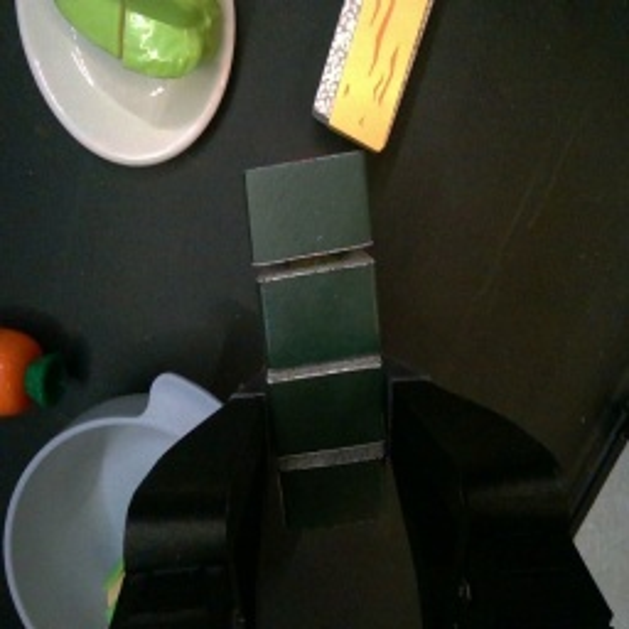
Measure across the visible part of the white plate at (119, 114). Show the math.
True span ≈ 12.1 cm
Edges: (38, 82), (224, 82)
Span in the image = 224 - 38 = 186 px
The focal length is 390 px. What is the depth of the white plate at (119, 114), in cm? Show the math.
Distance = focal length × true span / span in the image = 390 × 12.1 / 186 = 25.4 cm
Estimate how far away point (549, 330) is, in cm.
28.2
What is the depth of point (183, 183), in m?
0.264
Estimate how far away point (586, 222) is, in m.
0.267
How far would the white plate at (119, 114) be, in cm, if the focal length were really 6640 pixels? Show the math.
Distance = focal length × true span / span in the image = 6640 × 12.1 / 186 = 432.0 cm
